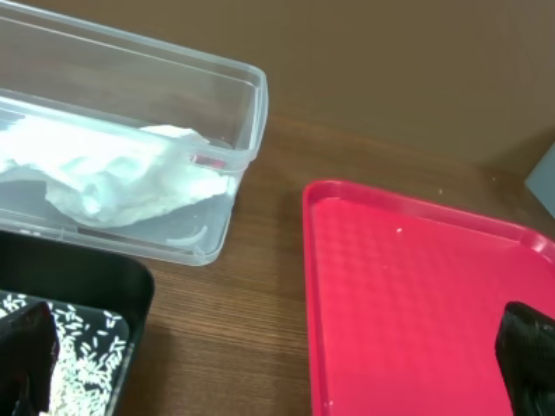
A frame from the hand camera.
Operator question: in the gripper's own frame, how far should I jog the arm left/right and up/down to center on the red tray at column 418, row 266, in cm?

The alignment correction needed for the red tray at column 418, row 266 in the gripper's own frame is 12.5 cm right and 19.3 cm down.

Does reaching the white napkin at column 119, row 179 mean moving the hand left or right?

I'd say left.

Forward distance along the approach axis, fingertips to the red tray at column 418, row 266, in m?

Estimated 0.260 m.

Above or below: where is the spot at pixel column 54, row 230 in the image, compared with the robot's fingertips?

The spot at pixel column 54, row 230 appears above the robot's fingertips in the image.

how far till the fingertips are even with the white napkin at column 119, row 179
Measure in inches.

8.5 in more.

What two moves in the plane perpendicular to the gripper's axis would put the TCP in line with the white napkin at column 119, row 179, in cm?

The gripper should go 11.5 cm left and 8.0 cm down.

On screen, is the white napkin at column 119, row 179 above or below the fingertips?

In the image, the white napkin at column 119, row 179 is above the fingertips.

